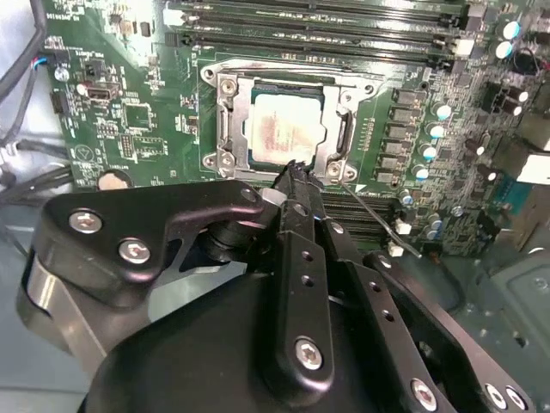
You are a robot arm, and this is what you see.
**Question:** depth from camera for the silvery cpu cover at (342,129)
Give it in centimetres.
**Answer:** 20.8 centimetres.

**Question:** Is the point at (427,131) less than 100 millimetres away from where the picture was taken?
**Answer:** No.

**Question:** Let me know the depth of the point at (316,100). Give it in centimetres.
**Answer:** 19.6 centimetres.

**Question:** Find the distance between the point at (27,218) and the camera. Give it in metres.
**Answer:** 0.258 metres.

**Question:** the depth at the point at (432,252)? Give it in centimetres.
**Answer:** 26.1 centimetres.

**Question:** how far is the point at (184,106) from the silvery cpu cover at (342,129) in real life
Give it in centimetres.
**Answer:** 9.8 centimetres.

